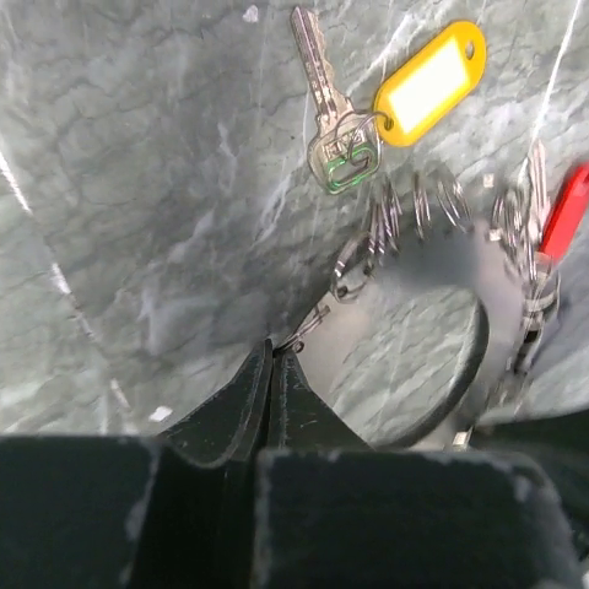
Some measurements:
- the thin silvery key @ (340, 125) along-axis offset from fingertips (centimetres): 5.3
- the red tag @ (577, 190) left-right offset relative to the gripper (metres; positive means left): -0.129
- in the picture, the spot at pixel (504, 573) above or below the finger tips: below
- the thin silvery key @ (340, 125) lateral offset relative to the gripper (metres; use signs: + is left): -0.019
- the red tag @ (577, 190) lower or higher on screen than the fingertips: higher
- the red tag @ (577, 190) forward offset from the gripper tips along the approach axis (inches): 3.6
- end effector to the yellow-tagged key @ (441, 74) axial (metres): 0.073
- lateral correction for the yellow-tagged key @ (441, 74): right
